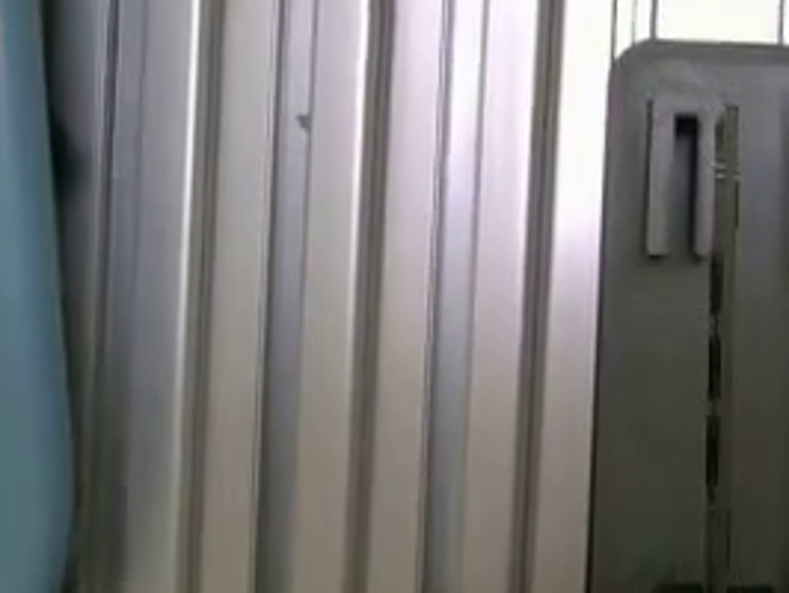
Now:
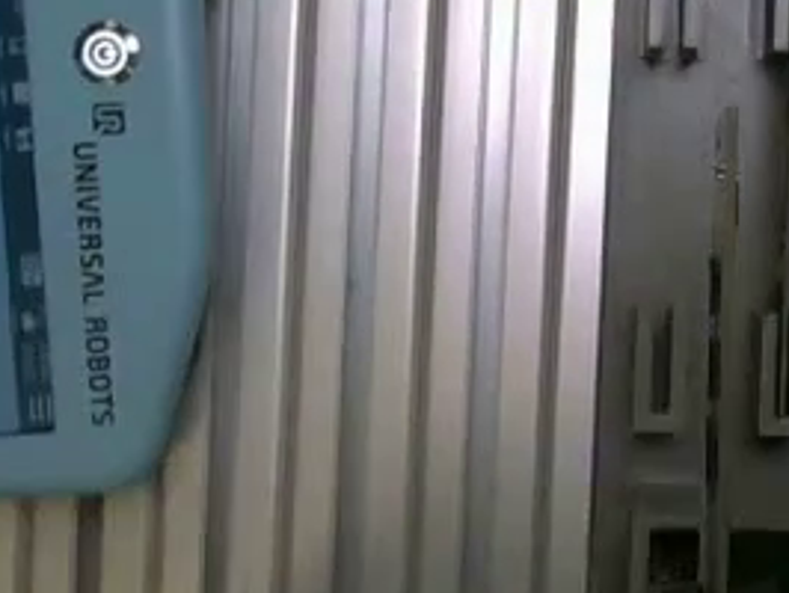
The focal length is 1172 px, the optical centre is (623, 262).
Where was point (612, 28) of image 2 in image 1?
[601, 208]
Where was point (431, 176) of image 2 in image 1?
[366, 398]
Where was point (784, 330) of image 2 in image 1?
out of view
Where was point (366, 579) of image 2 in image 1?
out of view
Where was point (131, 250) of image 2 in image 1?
out of view
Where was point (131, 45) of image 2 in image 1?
out of view
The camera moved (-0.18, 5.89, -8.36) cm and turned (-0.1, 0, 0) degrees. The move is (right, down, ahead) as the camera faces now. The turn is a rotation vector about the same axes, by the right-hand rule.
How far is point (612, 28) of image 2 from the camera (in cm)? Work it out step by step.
Match in image 1: (601, 208)
Lens distortion: small
With the camera's turn undone = (601, 208) rotated by (0.1, 0, 0) degrees = (601, 206)
Parallax in y = 206 − 28 = 178 px
Pixels from centre = 206 − 262 = -56 px
Depth = (focal length × move down − pixels from centre × move ahead) / parallax = (1172 × 5.89 − (-56) × (-8.36)) / 178 = (6903.08 − 468.16) / 178 = 6434.92 / 178 = 36.2 cm
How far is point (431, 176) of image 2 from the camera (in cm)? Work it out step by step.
Match in image 1: (366, 398)
Lens distortion: small
With the camera's turn undone = (366, 398) rotated by (0.1, 0, 0) degrees = (366, 396)
Parallax in y = 396 − 176 = 220 px
Pixels from centre = 396 − 262 = 134 px
Depth = (focal length × move down − pixels from centre × move ahead) / parallax = (1172 × 5.89 − 134 × (-8.36)) / 220 = (6903.08 − (-1120.24)) / 220 = 8023.32 / 220 = 36.5 cm
